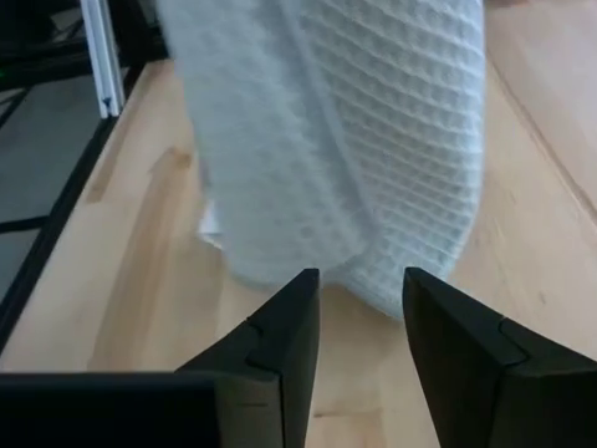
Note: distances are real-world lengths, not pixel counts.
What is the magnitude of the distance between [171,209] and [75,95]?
8.621 feet

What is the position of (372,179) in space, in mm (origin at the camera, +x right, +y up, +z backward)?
(28, 16, -150)

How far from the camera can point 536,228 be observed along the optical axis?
0.769 ft

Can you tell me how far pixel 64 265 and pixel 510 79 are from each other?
385 millimetres

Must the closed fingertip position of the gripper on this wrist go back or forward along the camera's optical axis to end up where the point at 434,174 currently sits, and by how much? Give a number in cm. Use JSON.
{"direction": "forward", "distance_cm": 3.8}

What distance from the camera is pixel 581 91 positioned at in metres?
0.30

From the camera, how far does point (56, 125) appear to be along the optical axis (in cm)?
230.5

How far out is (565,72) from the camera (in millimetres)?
323

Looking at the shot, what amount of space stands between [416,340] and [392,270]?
0.08 m

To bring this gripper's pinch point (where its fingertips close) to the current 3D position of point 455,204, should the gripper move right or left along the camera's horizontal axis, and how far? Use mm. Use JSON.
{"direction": "right", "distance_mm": 42}

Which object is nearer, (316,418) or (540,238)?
(316,418)

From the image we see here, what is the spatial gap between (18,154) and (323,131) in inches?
99.23

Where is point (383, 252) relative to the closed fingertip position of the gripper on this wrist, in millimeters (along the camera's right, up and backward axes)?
(16, 6, -59)

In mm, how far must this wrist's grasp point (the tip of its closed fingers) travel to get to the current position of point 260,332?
45

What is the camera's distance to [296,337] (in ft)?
0.23

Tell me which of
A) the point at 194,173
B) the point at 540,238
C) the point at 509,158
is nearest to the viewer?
the point at 540,238

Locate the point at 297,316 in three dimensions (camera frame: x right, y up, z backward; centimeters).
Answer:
(0.0, -1.7, -7.7)

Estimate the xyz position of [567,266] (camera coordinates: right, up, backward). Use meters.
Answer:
(0.151, -0.024, -0.214)

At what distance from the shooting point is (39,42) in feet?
1.83

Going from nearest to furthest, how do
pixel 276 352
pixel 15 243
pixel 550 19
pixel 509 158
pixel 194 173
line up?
pixel 276 352
pixel 509 158
pixel 194 173
pixel 550 19
pixel 15 243

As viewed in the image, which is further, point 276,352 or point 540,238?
point 540,238

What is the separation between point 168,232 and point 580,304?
0.870ft

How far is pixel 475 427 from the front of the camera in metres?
0.07

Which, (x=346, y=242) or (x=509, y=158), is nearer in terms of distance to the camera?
(x=346, y=242)

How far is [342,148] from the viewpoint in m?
0.14

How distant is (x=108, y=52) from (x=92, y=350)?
1.070 feet

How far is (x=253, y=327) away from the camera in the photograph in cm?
7.2
